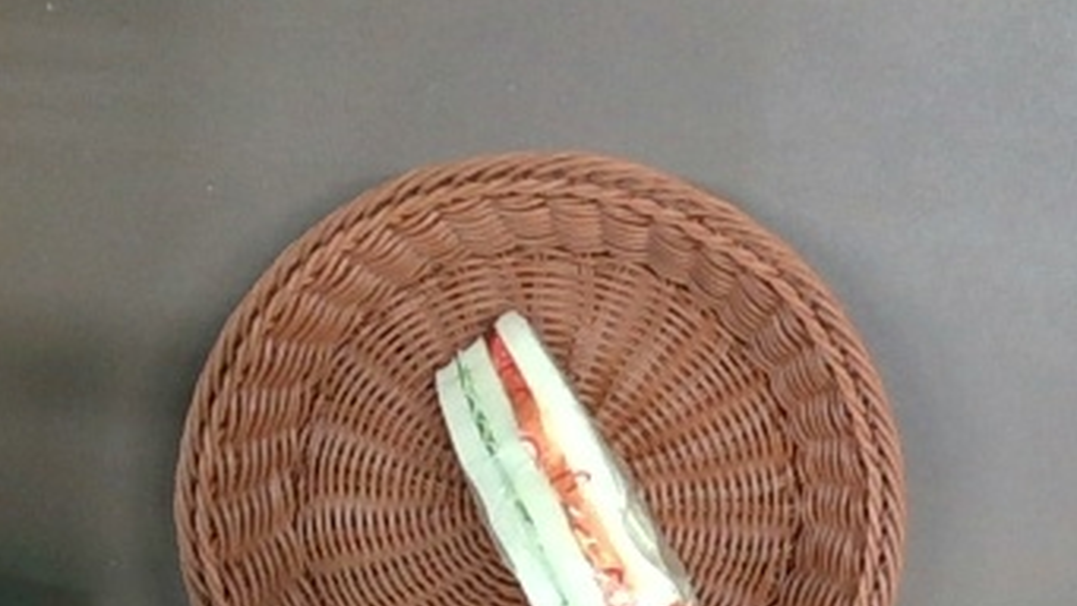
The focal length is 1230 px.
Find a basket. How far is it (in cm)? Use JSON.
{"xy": [317, 531], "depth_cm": 54.0}
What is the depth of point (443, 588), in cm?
54.5
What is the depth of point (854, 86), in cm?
51.8
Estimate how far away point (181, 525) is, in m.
0.493
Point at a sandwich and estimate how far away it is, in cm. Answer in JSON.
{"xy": [560, 500], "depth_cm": 45.4}
